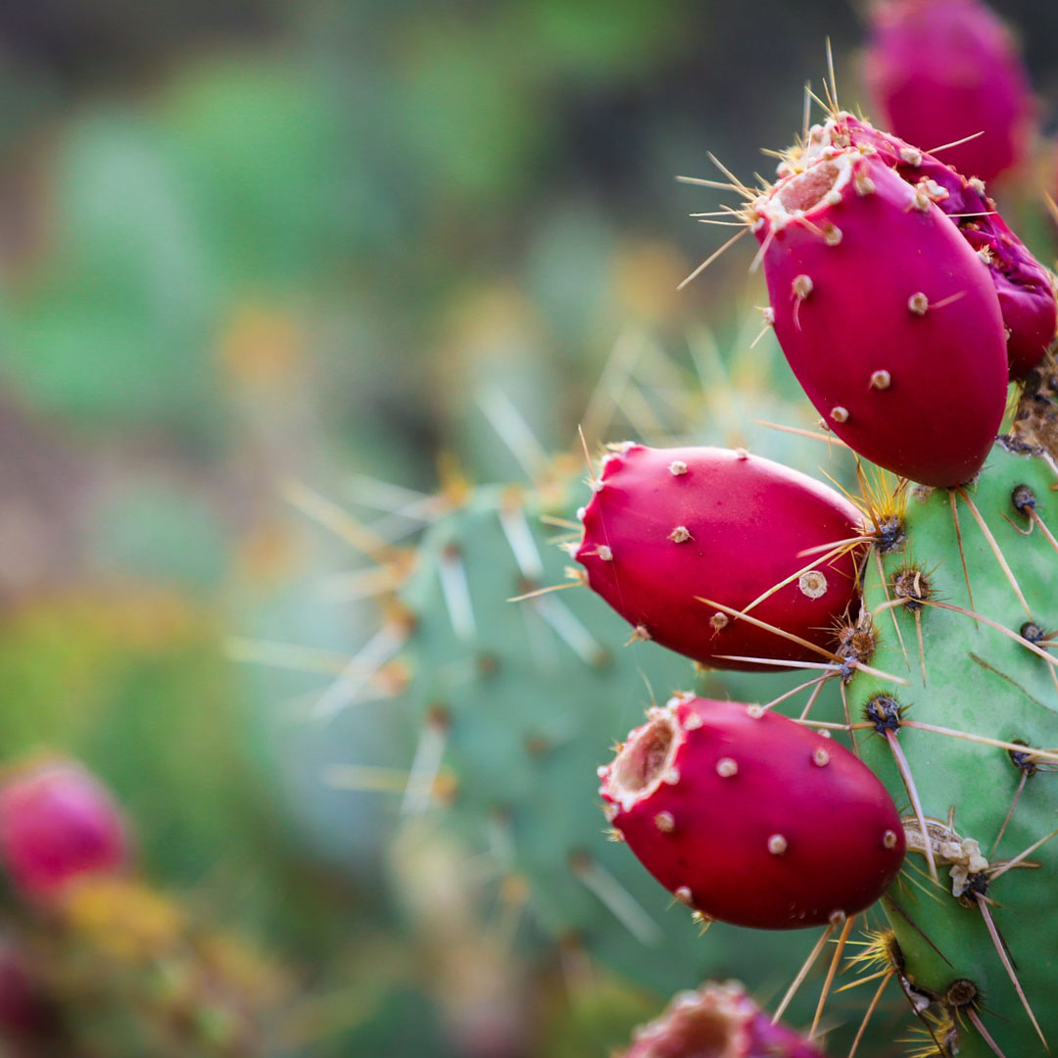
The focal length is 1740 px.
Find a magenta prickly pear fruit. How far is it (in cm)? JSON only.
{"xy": [884, 315], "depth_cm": 29.4}
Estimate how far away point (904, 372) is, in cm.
29.9
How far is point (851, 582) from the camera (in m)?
0.338
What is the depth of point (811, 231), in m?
0.291
